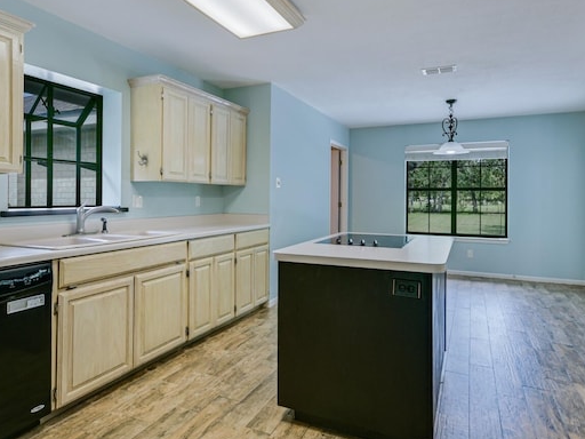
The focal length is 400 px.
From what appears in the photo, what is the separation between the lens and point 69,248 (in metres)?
2.13

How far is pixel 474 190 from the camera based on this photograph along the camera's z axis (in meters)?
6.14

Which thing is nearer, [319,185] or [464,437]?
[464,437]

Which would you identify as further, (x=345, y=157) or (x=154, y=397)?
(x=345, y=157)

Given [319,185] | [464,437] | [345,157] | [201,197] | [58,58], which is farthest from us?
[345,157]

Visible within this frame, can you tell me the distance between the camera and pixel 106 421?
83.5 inches

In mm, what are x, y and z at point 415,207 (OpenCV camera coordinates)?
(1985, -204, 6520)

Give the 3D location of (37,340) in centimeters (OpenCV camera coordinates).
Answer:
(-127, 60, 195)

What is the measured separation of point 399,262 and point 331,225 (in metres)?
4.87

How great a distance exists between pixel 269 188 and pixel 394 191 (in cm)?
305

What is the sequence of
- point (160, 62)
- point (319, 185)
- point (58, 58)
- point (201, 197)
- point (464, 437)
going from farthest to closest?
point (319, 185)
point (201, 197)
point (160, 62)
point (58, 58)
point (464, 437)

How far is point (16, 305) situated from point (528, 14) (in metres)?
3.39

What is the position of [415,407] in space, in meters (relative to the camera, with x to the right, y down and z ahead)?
(0.56, 0.86, 1.90)

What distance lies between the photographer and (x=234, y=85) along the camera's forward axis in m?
4.20

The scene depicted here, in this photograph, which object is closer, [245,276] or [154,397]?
[154,397]

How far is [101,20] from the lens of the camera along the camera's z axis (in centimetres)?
259

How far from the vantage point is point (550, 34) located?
9.48 feet

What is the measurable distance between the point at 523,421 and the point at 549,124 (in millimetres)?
4748

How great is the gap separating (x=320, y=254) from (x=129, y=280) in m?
1.27

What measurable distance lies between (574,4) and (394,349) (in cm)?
233

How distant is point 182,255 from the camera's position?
296 centimetres

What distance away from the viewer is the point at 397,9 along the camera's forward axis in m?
2.49

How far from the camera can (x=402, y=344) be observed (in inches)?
75.2
